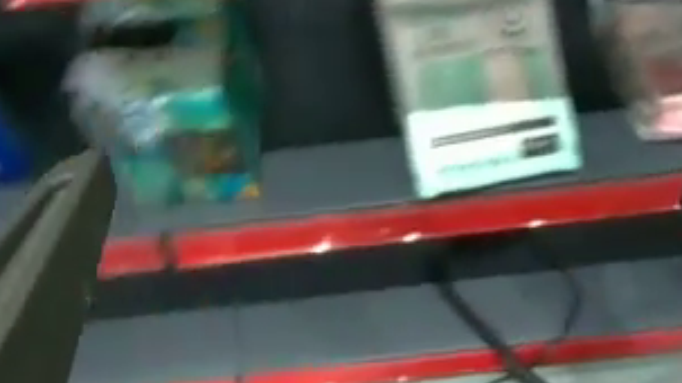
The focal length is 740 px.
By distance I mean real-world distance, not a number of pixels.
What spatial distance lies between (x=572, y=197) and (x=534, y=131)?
83 millimetres

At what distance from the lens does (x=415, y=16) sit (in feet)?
2.63

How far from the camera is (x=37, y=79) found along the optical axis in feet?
3.13

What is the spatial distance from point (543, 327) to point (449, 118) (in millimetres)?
470

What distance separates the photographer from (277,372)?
1.10 meters

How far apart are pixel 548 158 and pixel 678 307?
0.48 m

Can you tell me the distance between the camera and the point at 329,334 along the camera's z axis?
1112 mm

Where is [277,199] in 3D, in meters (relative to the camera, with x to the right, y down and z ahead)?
(-0.071, 0.009, 0.818)

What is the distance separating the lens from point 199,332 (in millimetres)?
1139

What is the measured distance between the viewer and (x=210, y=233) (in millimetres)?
816

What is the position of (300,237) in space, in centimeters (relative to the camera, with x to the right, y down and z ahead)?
(-4.6, 5.2, 81.7)

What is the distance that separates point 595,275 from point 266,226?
57.1 centimetres

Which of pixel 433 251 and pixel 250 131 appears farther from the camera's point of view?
pixel 433 251

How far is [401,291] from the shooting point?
1.13m

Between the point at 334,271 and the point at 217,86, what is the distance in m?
0.55

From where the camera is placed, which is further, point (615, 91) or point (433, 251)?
point (433, 251)

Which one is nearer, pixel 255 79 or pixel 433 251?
pixel 255 79

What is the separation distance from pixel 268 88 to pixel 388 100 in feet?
0.48

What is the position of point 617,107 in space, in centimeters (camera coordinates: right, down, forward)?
(31.8, -9.7, 85.3)

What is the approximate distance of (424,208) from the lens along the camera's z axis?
2.575 feet

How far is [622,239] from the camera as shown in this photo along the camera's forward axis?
44.89 inches
